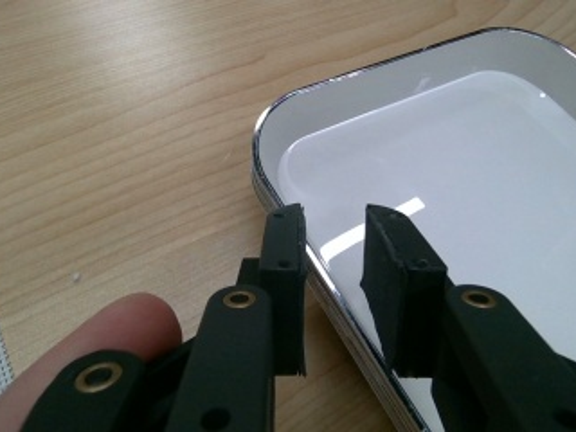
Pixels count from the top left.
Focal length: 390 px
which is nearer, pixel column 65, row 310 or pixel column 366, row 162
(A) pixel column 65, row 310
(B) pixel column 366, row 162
(A)

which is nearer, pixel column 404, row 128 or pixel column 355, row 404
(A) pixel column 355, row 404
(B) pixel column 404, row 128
(A)

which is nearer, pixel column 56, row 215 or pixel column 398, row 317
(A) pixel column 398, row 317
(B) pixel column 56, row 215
(A)

